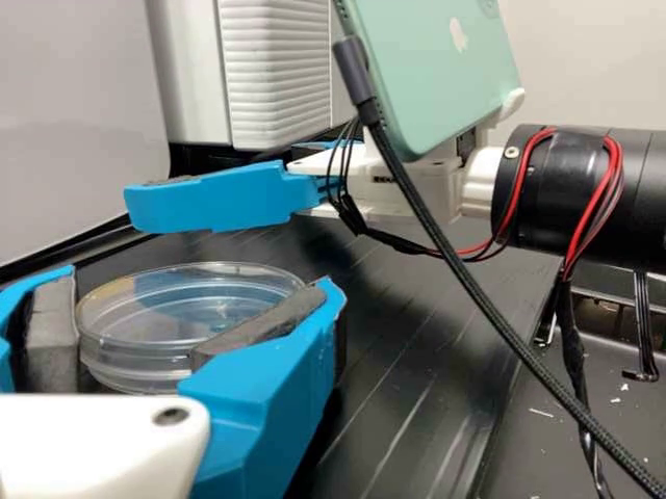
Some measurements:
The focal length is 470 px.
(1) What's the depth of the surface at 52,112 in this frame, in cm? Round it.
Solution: 30 cm
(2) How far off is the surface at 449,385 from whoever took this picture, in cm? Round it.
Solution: 18 cm
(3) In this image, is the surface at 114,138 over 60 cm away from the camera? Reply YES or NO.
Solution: NO
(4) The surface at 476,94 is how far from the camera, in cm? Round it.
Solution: 19 cm
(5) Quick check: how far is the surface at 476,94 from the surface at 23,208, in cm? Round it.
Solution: 27 cm
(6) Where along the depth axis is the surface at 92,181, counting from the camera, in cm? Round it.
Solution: 33 cm
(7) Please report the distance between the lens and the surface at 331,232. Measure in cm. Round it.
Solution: 33 cm
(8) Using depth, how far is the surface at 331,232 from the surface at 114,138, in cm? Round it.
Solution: 17 cm
